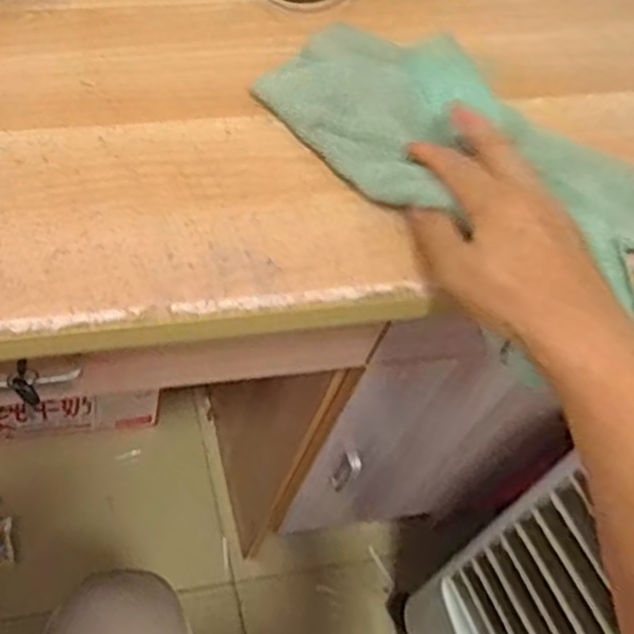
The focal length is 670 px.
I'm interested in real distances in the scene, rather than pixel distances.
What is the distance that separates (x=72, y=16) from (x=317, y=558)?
0.81m

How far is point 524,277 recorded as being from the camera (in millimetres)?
373

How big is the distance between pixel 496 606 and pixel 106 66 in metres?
0.66

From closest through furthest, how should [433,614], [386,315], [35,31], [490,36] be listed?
[386,315] → [35,31] → [490,36] → [433,614]

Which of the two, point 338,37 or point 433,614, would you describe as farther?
point 433,614

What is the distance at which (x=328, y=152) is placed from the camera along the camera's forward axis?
0.45m

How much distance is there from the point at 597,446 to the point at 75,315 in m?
0.25

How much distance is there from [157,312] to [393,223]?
6.35 inches

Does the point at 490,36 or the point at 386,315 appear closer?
the point at 386,315

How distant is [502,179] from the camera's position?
0.40 metres

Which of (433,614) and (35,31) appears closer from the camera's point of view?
(35,31)

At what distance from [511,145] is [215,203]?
176 millimetres

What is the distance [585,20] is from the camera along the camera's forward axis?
2.051 ft

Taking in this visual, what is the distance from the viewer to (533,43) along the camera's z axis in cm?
59.1

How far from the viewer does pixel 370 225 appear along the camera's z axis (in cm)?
43.3

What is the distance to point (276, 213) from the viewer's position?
1.386 ft

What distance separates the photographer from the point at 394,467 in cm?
77.8

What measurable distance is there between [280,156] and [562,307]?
18.8cm

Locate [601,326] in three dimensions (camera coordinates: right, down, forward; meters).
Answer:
(0.125, -0.002, 0.364)

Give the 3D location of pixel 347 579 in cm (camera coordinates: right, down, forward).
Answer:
(2.1, 34.0, 103.8)

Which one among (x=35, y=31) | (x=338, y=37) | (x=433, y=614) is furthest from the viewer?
(x=433, y=614)

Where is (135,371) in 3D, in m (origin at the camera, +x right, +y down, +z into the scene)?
(-0.127, 0.036, 0.466)

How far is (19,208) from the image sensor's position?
37.6 centimetres
